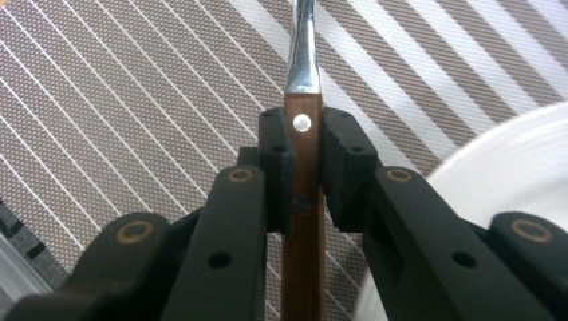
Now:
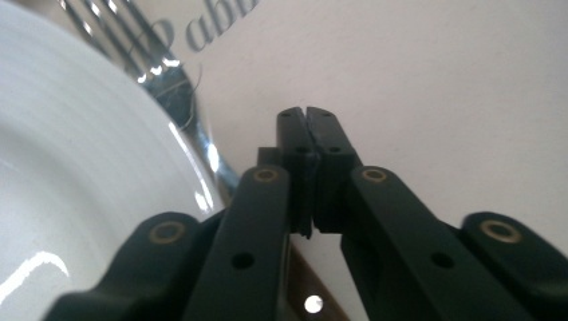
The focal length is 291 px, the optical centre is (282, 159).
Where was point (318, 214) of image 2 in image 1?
on the gripper
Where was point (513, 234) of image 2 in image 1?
on the gripper
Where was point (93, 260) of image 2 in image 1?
out of view
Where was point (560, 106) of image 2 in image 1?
out of view
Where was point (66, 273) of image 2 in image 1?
out of view
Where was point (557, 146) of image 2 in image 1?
out of view
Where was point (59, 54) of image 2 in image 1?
out of view
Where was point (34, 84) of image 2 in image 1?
out of view
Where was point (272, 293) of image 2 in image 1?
on the gripper
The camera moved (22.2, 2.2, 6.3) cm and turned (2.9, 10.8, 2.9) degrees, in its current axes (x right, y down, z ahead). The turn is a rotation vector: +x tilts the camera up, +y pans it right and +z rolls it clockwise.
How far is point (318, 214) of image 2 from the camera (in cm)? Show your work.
Match in image 1: it moves with the camera, so can't triangulate
Depth by eye ≈ 8.8 cm
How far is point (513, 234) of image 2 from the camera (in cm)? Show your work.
Match in image 1: it moves with the camera, so can't triangulate
Depth by eye ≈ 6.1 cm
